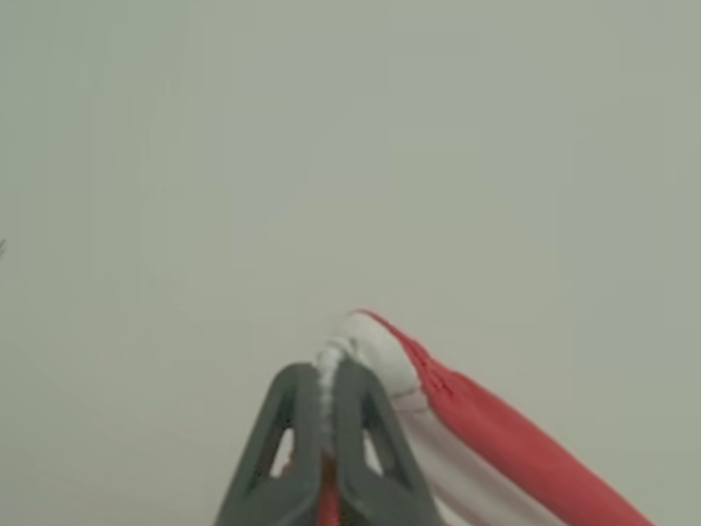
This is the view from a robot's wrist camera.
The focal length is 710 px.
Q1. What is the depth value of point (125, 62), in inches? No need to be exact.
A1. 11 in.

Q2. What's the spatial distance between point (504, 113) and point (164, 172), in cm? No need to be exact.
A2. 20 cm.

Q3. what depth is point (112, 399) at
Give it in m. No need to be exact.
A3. 0.29 m.

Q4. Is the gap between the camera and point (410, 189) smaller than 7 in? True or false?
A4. False.

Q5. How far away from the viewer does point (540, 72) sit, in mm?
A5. 404 mm.

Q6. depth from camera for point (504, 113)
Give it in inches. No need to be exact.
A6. 16 in.

